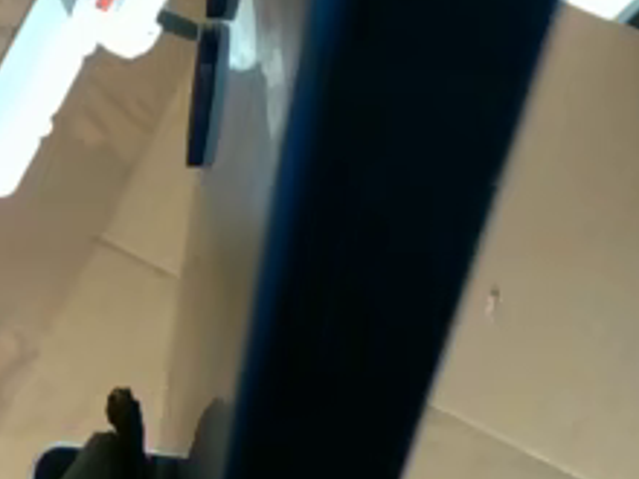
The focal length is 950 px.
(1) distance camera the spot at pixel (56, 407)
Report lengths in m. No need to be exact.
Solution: The estimated depth of the spot at pixel (56, 407) from the camera is 0.92 metres.
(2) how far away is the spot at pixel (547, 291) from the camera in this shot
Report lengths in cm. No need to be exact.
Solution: Along the camera's viewing axis, the spot at pixel (547, 291) is 94 centimetres out.
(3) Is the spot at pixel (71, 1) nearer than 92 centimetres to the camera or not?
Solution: yes
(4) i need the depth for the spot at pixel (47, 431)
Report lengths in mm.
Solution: The spot at pixel (47, 431) lies at roughly 921 millimetres from the camera.
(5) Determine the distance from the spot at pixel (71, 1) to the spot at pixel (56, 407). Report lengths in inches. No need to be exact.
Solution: The estimated distance from the spot at pixel (56, 407) to the spot at pixel (71, 1) is 21 inches.
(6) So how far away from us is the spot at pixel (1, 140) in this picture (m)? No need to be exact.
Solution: From where the picture was taken, the spot at pixel (1, 140) is about 0.50 metres away.
